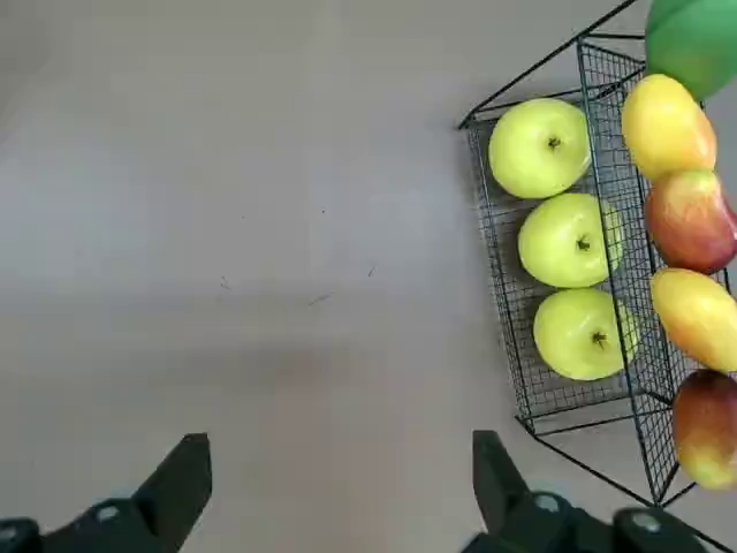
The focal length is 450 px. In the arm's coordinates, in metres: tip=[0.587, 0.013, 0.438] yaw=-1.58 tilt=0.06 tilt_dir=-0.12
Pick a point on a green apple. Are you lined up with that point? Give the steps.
Green apple: pixel (538, 144)
Spot straight below the gripper: (362, 302)
Offset right in the picture ≈ 0.188 m
Offset up in the picture ≈ 0.177 m
Picture right, in the arm's axes = (cos(yaw), sin(yaw)) = (cos(-1.58), sin(-1.58)) = (-0.009, -1.000)
Picture up, in the arm's axes = (-sin(yaw), cos(yaw)) = (1.000, -0.009)
Move = offset right * picture right + offset up * picture up = 0.188 * (-0.009, -1.000) + 0.177 * (1.000, -0.009) = (0.175, -0.190) m
Target = tip + move = (0.587, 0.013) + (0.175, -0.190) = (0.762, -0.177) m
Distance to move = sqrt(0.175^2 + (-0.190)^2) = 0.258 m
Lined up (within 0.02 m)? 0.258 >= 0.02, so no
